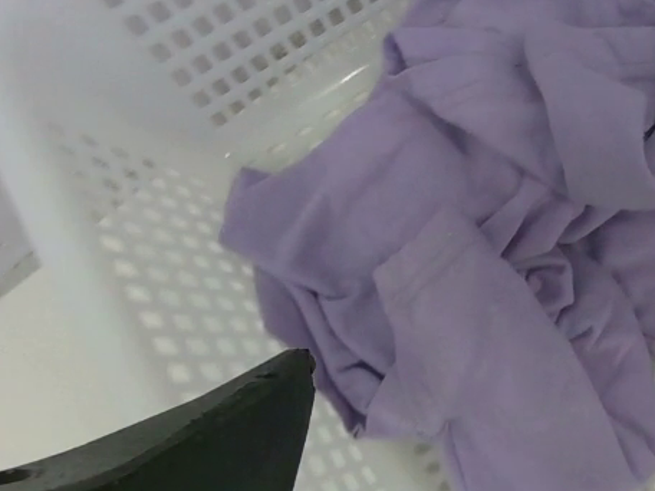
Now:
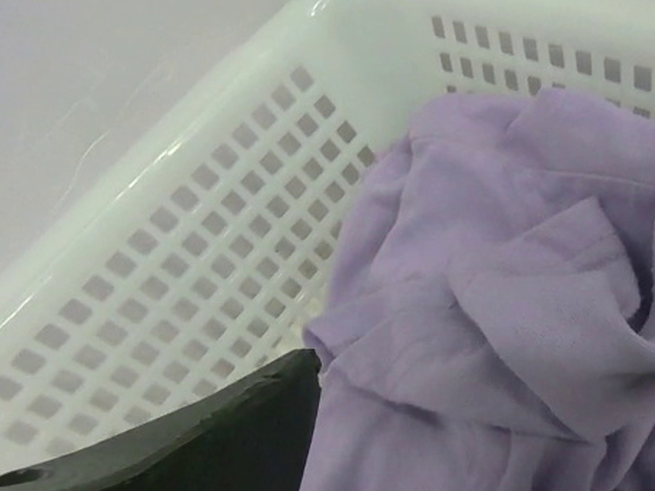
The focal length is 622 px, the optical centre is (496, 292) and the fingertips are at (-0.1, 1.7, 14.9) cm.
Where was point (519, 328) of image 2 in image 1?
[568, 104]
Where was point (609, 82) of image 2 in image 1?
out of view
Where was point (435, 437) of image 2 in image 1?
[461, 159]
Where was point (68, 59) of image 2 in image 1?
out of view
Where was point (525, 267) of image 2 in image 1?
[588, 56]
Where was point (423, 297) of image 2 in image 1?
[499, 50]
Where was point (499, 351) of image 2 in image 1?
[551, 118]
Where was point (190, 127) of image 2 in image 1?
out of view
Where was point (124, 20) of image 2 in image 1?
out of view
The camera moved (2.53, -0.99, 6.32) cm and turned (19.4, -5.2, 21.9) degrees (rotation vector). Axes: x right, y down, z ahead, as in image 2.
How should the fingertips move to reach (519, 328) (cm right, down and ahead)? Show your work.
Match in image 1: (568, 104)
Lens distortion: small
With the camera's turn undone = (568, 104) rotated by (-19.4, 5.2, -21.9) degrees = (586, 291)
Parallax in x = 586 - 519 = 67 px
Pixels from centre = 586 - 496 = 90 px
Depth = (focal length * move right - pixels from centre * move ahead) / parallax = (622 * 2.53 - 90 * 6.32) / 67 = (1573.66 - 568.8) / 67 = 1004.86 / 67 = 15.0 cm
Right of the camera = (x - centre x) * depth / focal length = (519 - 496) * 15.0 / 622 = 0.6 cm
Down from the camera = (y - centre y) * depth / focal length = (328 - 292) * 15.0 / 622 = 0.9 cm
Offset = (right, down, depth) - fingertips = (0.6, 0.9, 15.0) - (-0.1, 1.7, 14.9) = (0.7, -0.8, 0.1) cm
If I closed now, would that point be between the fingertips? maybe
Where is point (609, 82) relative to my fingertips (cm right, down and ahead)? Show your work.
Match in image 1: out of view, so can't triangulate
Depth by eye ~ 18.7 cm
Right of the camera = (x - centre x) * depth / focal length = (609 - 496) * 18.7 / 622 = 3.4 cm
Down from the camera = (y - centre y) * depth / focal length = (82 - 292) * 18.7 / 622 = -6.3 cm
Offset = (right, down, depth) - fingertips = (3.4, -6.3, 18.7) - (-0.1, 1.7, 14.9) = (3.5, -8.0, 3.8) cm
If I closed now, would that point be between the fingertips? no
